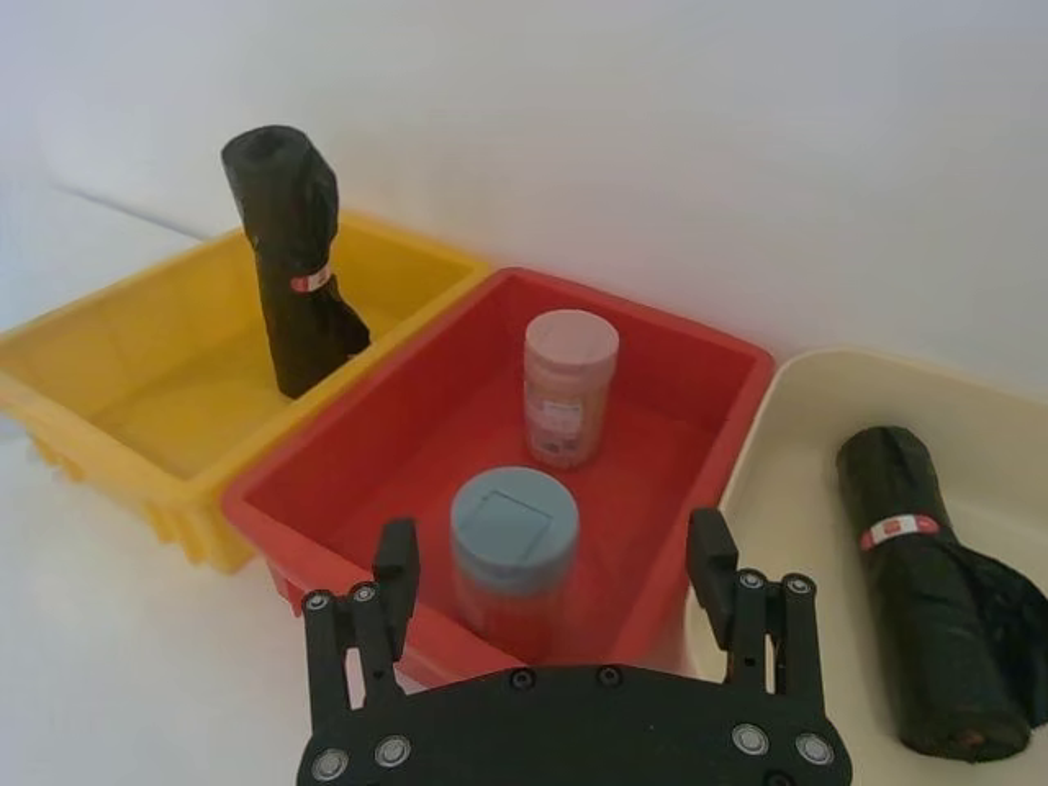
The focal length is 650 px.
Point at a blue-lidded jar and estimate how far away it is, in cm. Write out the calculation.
Position in the image: (513, 524)
Endpoints: (454, 560), (571, 566)
Size in the image = √((571 − 454)² + (566 − 560)²) = 117 px
Actual size ≈ 4.4 cm
Distance from the camera = focal length × actual size ÷ size in the image = 650 × 4.4 ÷ 117 = 24.4 cm
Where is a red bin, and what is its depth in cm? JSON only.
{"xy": [410, 444], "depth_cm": 37.3}
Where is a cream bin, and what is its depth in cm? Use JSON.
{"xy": [803, 490], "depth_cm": 37.4}
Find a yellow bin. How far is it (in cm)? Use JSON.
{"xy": [131, 352], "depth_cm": 40.2}
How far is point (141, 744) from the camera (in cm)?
26.3
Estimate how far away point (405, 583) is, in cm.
16.4
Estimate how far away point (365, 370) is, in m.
0.333
